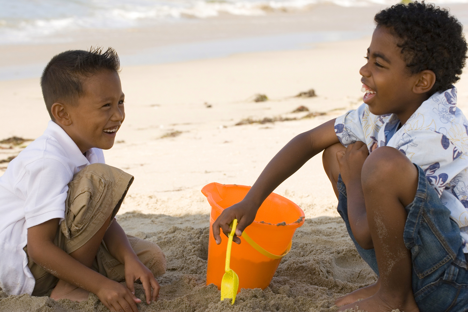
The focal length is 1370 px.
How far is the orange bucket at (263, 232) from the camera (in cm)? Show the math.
Opposite edges: (239, 184), (239, 291)
Real span ≈ 24.7 cm
Apparent span = 291 - 184 = 107 px
Depth = focal length · real span / apparent span = 1370 · 24.7 / 107 = 316.3 cm
